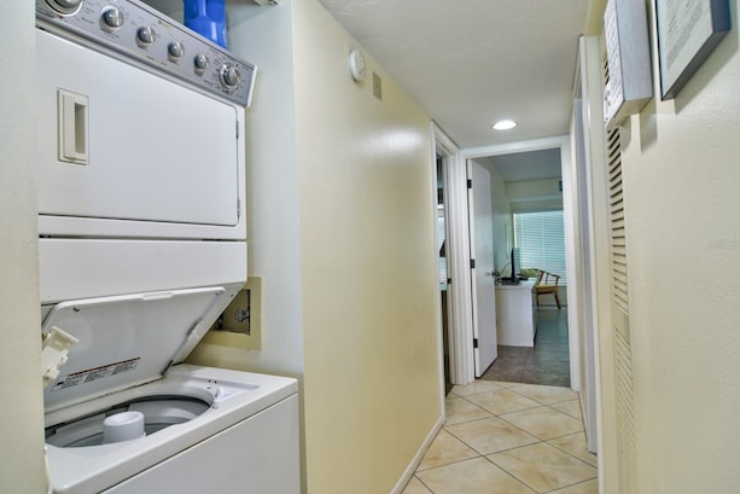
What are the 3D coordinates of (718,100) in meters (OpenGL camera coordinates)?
(0.50, 0.21, -0.59)

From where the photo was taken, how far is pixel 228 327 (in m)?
1.53

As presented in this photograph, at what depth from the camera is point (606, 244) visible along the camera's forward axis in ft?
5.67

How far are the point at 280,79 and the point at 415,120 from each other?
53.9 inches

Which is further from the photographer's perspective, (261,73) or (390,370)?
(390,370)

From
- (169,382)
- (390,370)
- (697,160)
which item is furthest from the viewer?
(390,370)

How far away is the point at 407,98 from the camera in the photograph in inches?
95.8

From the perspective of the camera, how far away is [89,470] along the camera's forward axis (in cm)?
74

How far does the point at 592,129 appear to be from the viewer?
1.76 m

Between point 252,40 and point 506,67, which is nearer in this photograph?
point 252,40

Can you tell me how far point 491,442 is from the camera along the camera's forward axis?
103 inches

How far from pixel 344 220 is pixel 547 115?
2063mm

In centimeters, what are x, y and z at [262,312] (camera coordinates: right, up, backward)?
(-36, -22, -141)

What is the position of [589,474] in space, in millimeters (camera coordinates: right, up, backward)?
(1167, -1205, -2214)

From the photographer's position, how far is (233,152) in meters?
1.28

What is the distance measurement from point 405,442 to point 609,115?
71.0 inches

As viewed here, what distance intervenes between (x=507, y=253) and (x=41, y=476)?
7565mm

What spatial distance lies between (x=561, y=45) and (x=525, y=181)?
562cm

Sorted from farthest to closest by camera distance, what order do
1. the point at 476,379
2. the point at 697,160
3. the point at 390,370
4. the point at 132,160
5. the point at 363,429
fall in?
the point at 476,379 > the point at 390,370 > the point at 363,429 > the point at 132,160 > the point at 697,160

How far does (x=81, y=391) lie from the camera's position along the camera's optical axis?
1.11 meters

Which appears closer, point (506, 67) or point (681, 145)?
point (681, 145)

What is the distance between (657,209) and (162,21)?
4.19ft

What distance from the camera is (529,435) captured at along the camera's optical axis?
269 centimetres
